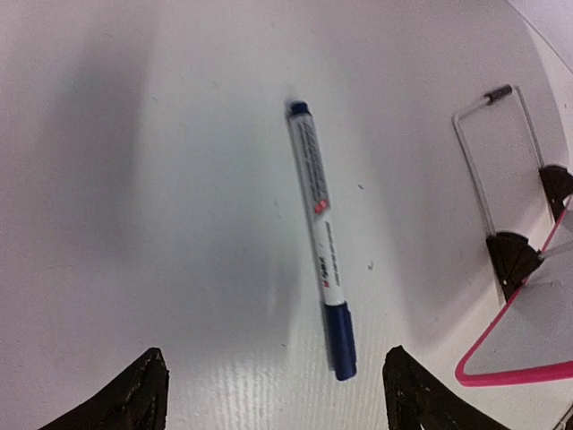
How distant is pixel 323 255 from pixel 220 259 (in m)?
0.049

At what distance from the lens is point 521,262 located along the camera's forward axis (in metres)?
0.179

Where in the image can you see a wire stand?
(497, 170)

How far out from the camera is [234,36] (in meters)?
0.145

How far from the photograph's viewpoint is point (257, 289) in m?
0.137

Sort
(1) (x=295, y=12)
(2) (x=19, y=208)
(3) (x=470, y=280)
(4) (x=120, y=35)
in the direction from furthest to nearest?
(3) (x=470, y=280)
(1) (x=295, y=12)
(4) (x=120, y=35)
(2) (x=19, y=208)

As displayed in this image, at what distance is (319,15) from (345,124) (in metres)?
0.077

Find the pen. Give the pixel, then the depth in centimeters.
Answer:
(320, 235), 14.5 centimeters

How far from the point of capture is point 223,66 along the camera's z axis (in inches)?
5.56

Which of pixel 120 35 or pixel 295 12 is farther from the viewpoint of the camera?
pixel 295 12

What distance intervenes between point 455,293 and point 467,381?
0.210 ft

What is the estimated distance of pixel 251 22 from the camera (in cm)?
14.9

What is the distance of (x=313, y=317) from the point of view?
14.5 cm

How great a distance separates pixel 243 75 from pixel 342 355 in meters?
0.149

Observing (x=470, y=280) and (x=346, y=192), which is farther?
(x=470, y=280)

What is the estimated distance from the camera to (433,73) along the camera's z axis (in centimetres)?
19.7

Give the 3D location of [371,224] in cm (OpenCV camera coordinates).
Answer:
(5.0, 0.8, 16.0)

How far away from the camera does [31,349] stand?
0.099m

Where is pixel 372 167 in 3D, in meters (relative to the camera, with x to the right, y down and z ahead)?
(0.053, -0.024, 0.165)
